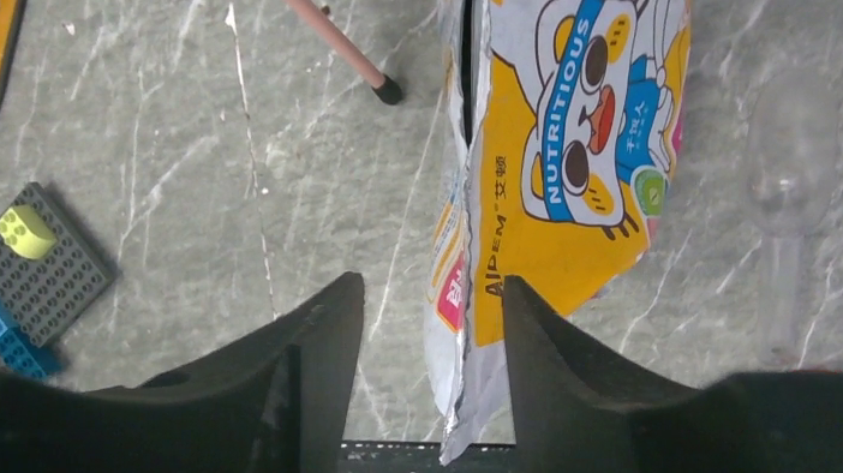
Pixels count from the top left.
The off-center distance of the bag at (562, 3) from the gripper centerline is five centimetres to the right.
